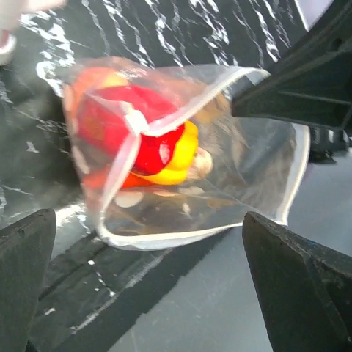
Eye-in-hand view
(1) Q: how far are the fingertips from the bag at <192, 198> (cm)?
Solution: 17.7
